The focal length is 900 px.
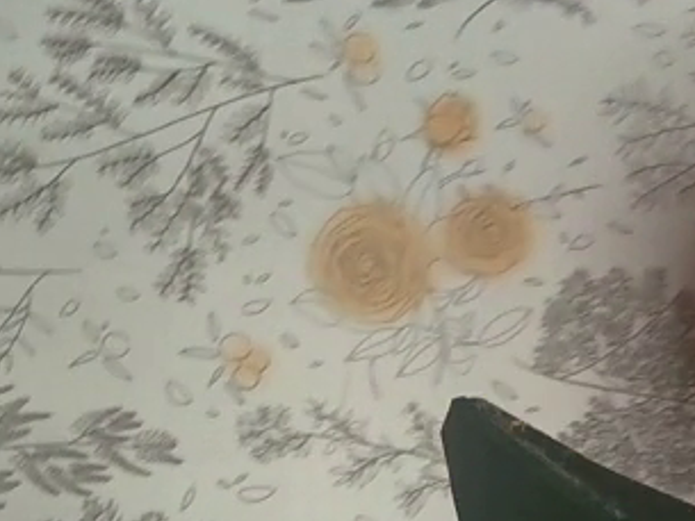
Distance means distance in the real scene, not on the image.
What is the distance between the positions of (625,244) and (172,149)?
0.15 metres

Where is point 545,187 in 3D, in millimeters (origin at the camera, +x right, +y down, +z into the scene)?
(65, -24, 313)

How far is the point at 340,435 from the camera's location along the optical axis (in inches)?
11.02

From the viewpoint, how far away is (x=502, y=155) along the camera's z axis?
310 mm

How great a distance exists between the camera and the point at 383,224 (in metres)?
0.29

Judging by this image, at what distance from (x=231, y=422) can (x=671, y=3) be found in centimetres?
21.4

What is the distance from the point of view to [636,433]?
0.31 meters

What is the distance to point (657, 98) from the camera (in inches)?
13.00

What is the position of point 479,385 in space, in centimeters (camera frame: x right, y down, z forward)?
(4.2, 4.1, 29.5)

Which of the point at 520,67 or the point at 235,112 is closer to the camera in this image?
the point at 235,112

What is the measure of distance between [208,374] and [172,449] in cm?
2.5

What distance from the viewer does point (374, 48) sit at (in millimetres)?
304

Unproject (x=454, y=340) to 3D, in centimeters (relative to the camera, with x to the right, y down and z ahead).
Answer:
(3.4, 2.6, 29.5)

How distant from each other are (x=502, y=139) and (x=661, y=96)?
0.204ft

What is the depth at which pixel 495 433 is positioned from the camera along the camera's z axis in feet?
0.43

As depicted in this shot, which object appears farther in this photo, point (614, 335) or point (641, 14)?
point (641, 14)

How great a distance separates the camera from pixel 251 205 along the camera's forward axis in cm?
28.4

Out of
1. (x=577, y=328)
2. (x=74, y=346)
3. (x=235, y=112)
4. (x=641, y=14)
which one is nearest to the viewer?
(x=74, y=346)

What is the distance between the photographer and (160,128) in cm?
28.0

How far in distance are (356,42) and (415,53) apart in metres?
0.02

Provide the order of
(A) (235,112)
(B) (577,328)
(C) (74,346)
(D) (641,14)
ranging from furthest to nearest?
(D) (641,14), (B) (577,328), (A) (235,112), (C) (74,346)

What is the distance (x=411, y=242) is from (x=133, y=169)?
9.2cm

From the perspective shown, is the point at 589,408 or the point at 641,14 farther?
the point at 641,14
